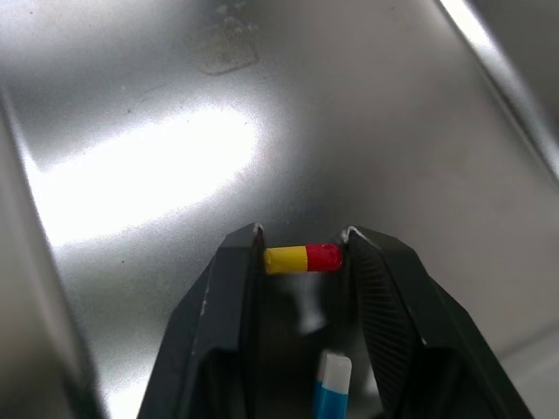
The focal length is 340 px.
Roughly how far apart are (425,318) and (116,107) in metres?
0.11

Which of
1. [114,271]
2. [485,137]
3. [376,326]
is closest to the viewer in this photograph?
[376,326]

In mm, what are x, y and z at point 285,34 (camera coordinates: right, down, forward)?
(2, -63, 121)

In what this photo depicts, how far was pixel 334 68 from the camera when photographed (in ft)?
0.40

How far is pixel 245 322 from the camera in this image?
62mm

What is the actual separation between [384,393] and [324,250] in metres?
0.04

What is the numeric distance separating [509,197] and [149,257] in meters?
0.12

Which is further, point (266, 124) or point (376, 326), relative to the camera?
point (266, 124)

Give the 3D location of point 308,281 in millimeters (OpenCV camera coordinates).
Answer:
(8, 21, 103)

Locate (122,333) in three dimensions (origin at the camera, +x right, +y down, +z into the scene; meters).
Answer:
(-0.044, 0.034, 0.094)

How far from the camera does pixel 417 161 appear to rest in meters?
0.11

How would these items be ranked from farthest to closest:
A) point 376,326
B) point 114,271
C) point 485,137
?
point 485,137
point 114,271
point 376,326

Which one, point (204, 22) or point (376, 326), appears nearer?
point (376, 326)

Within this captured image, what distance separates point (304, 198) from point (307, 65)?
4.9 centimetres

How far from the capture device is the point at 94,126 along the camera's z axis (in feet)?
0.35

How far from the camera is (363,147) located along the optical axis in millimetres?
114

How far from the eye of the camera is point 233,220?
104 millimetres

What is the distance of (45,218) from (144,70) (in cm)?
5.6

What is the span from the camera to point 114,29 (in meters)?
0.12

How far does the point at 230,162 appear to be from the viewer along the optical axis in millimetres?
109

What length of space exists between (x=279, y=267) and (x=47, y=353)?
66mm

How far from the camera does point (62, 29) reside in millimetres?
115

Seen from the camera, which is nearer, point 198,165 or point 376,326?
point 376,326
